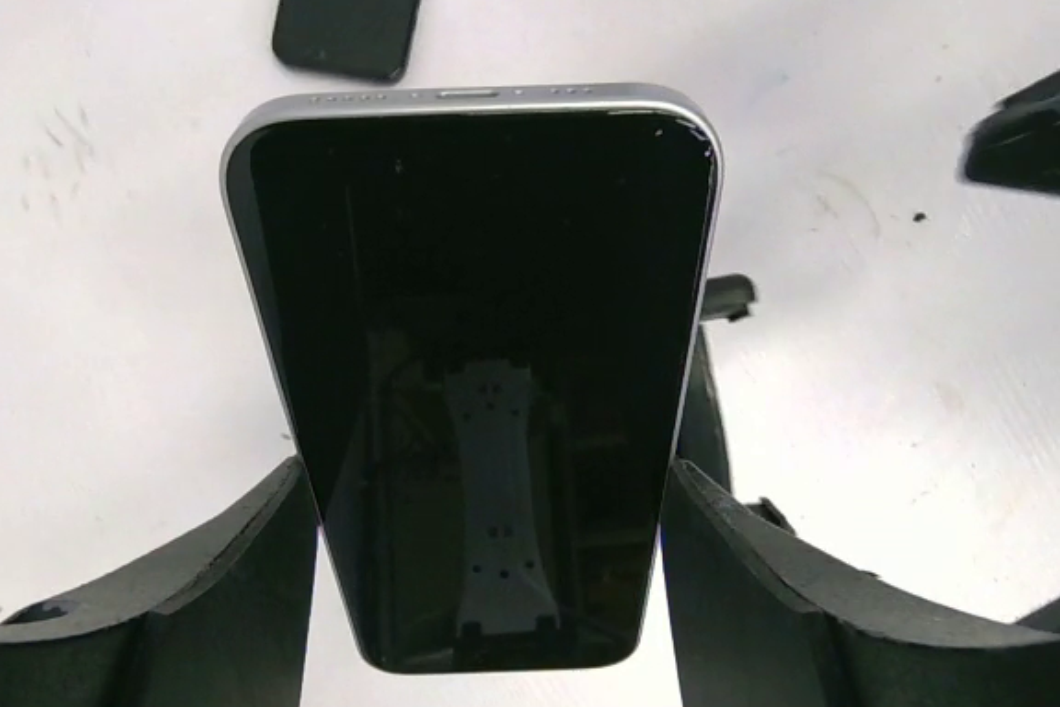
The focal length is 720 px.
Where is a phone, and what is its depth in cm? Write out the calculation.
Location: (483, 345)
Edges: (279, 385), (686, 375)
Size in pixels = sqrt((686 - 279)**2 + (385 - 375)**2) = 407 px
True size ~ 6.8 cm
Depth = focal length * true size / size in pixels = 720 * 6.8 / 407 = 12.0 cm
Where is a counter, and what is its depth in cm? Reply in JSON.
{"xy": [59, 271], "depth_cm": 38.6}
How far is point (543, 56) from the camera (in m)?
0.373
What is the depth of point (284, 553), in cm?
11.1
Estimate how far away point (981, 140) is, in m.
0.126
